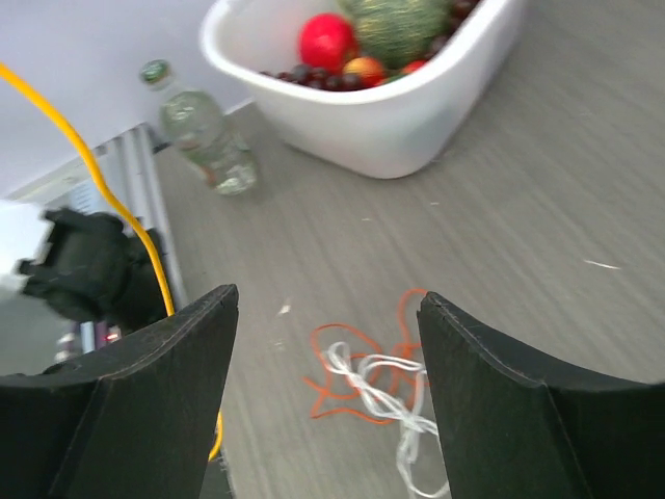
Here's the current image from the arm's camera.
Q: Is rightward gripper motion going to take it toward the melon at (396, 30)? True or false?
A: true
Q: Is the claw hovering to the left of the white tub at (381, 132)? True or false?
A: true
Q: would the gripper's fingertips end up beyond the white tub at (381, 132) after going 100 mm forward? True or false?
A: false
